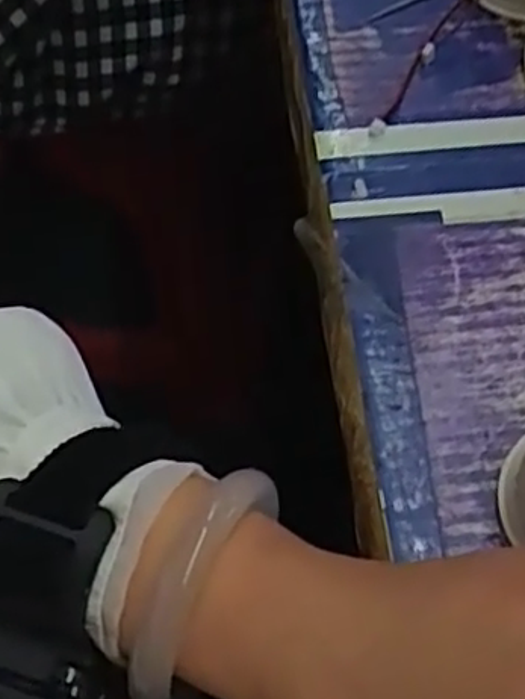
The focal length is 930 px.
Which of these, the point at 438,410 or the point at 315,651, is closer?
the point at 315,651

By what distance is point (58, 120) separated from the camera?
0.621 m

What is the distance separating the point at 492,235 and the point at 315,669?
0.172m

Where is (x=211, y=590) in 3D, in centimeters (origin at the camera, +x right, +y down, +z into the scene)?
(-1.2, 5.8, 21.8)

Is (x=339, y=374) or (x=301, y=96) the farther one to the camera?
(x=301, y=96)

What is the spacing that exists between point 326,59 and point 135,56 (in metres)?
0.271

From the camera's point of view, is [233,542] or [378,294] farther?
[378,294]

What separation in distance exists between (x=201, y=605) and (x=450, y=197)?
0.572 ft

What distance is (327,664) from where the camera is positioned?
0.197 m

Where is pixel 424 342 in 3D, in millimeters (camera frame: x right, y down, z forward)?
(51, -2, 292)

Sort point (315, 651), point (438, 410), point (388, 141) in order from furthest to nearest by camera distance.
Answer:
point (388, 141), point (438, 410), point (315, 651)

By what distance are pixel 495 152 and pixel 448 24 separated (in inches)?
2.36

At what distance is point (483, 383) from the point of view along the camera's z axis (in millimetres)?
288

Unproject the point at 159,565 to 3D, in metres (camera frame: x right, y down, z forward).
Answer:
(-0.025, 0.053, 0.224)

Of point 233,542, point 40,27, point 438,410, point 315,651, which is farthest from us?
point 40,27

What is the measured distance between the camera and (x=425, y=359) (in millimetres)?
291

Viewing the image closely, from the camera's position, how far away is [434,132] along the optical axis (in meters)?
0.338

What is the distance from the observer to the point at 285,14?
0.372m

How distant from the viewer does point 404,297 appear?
0.989ft

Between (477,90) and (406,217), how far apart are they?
0.213 ft

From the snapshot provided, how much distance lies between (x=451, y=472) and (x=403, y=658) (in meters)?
0.093

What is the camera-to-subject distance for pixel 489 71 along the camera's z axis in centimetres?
35.2

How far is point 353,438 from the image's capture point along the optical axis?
0.930ft
